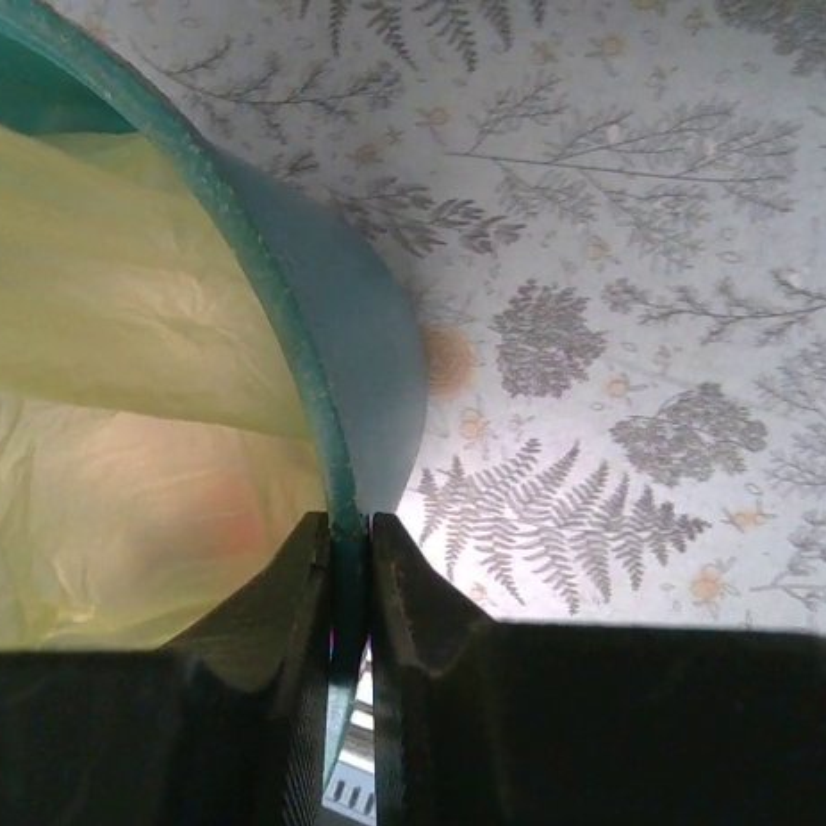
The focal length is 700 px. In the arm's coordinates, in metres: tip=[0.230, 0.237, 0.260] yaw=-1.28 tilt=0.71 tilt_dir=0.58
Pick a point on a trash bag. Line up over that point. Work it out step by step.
Trash bag: pixel (41, 432)
Where the gripper would land: (461, 382)
Gap right in the picture ≈ -0.114 m
Gap up in the picture ≈ 0.007 m (measured parallel to the ground, though from here the point appears below the landing spot)
Picture right, in the arm's axes = (cos(yaw), sin(yaw)) = (cos(-1.28), sin(-1.28)) = (0.287, -0.958)
Picture up, in the arm's axes = (-sin(yaw), cos(yaw)) = (0.958, 0.287)
Move = gap right × picture right + gap up × picture up = -0.114 × (0.287, -0.958) + 0.007 × (0.958, 0.287) = (-0.026, 0.111) m
New position = tip + move = (0.230, 0.237) + (-0.026, 0.111) = (0.204, 0.348) m
Length of the move = √((-0.026)² + 0.111²) = 0.114 m
Lined up to begin with (within 0.02 m)? 0.114 ≥ 0.02, so no
